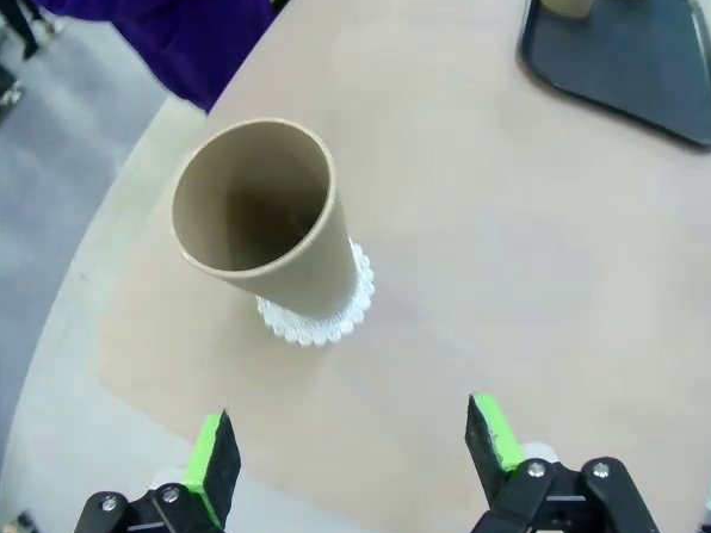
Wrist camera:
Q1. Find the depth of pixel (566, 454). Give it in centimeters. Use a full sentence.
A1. Pixel (566, 454) has a depth from the camera of 28.5 centimeters.

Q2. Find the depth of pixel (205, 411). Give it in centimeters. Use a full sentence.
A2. Pixel (205, 411) has a depth from the camera of 33.2 centimeters.

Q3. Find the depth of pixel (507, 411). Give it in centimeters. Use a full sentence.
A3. Pixel (507, 411) has a depth from the camera of 30.2 centimeters.

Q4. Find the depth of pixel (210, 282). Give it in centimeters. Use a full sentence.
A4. Pixel (210, 282) has a depth from the camera of 36.7 centimeters.

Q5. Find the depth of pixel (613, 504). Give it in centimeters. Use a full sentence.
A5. Pixel (613, 504) has a depth from the camera of 7.8 centimeters.

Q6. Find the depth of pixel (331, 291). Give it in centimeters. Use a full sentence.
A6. Pixel (331, 291) has a depth from the camera of 27.2 centimeters.

